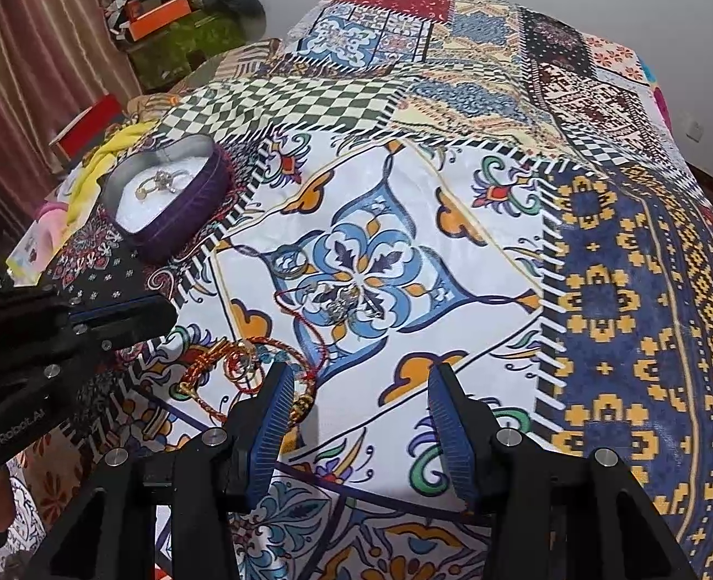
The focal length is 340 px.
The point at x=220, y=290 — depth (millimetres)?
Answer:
The camera is 187 millimetres from the point at x=220, y=290.
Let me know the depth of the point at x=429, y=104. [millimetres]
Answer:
237 millimetres or so.
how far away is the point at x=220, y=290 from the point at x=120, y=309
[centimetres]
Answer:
6.9 centimetres
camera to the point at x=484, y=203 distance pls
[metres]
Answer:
Depth: 0.180 metres.
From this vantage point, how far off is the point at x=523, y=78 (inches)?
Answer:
Close to 16.4 inches.
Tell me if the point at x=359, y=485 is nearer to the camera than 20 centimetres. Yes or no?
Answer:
yes
